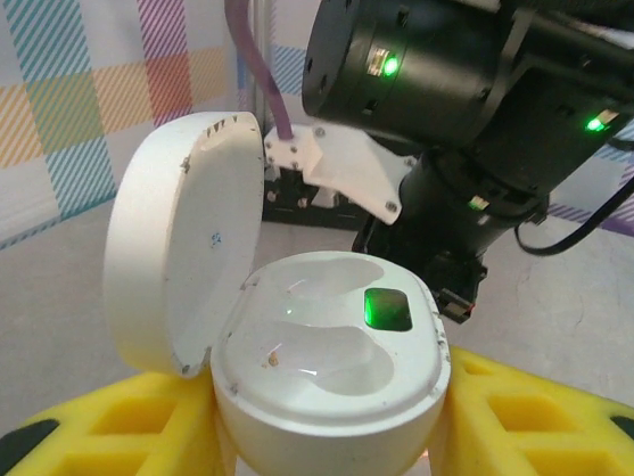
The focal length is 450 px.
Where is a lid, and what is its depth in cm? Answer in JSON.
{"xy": [148, 304], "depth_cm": 5.4}
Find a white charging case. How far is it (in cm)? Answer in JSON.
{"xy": [323, 347], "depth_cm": 7.1}
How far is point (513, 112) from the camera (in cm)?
16.7
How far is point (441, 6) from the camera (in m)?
0.140
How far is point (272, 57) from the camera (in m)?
0.856
